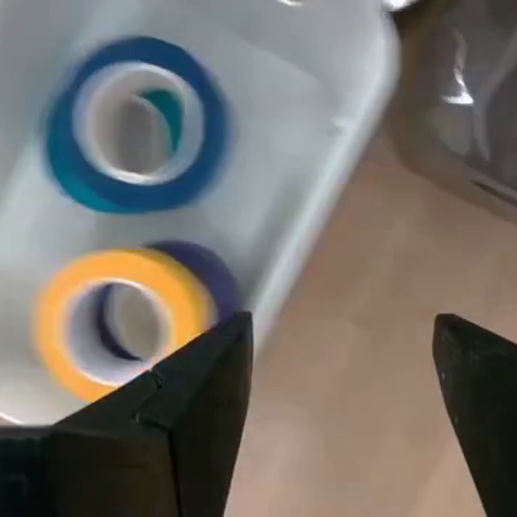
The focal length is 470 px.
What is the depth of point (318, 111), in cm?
21.9
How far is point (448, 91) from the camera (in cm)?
22.0
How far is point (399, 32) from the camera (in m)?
0.218
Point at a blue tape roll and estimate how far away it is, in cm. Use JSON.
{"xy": [102, 193], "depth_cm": 16.9}
